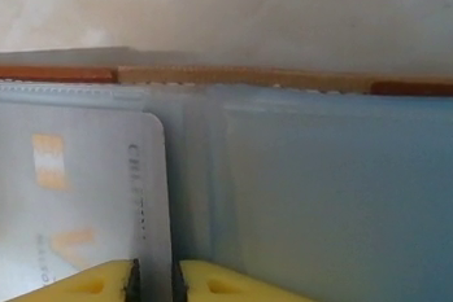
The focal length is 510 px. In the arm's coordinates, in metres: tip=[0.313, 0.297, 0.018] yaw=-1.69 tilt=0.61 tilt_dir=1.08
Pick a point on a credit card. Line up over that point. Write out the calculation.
Credit card: pixel (70, 191)
Where the gripper would land: (158, 284)
Error right in the picture ~ -0.021 m
Error up in the picture ~ 0.014 m
Picture right, in the arm's axes = (cos(yaw), sin(yaw)) = (cos(-1.69), sin(-1.69)) = (-0.119, -0.993)
Picture up, in the arm's axes = (-sin(yaw), cos(yaw)) = (0.993, -0.119)
Move = error right * picture right + error up * picture up = -0.021 * (-0.119, -0.993) + 0.014 * (0.993, -0.119) = (0.016, 0.019) m
New position = tip + move = (0.313, 0.297) + (0.016, 0.019) = (0.329, 0.316) m
Length of the move = sqrt(0.016**2 + 0.019**2) = 0.025 m
Lined up already (within 0.02 m)? 0.025 >= 0.02, so no
